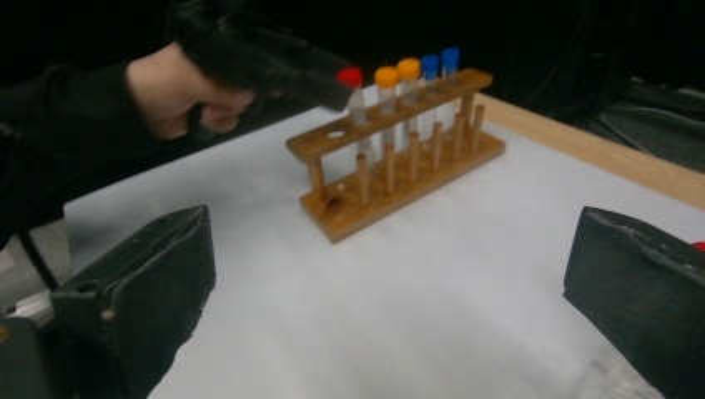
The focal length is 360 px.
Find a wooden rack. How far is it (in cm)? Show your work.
Position in the image: (348, 203)
Opposite edges: (310, 191), (481, 122)
Span in pixels = √((481 - 310)² + (191 - 122)²) = 184 px
True span ≈ 19.5 cm
Distance from the camera = focal length × true span / span in pixels = 360 × 19.5 / 184 = 38.2 cm
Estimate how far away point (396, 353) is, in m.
0.256
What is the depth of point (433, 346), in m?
0.257
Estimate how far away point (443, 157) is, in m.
0.404
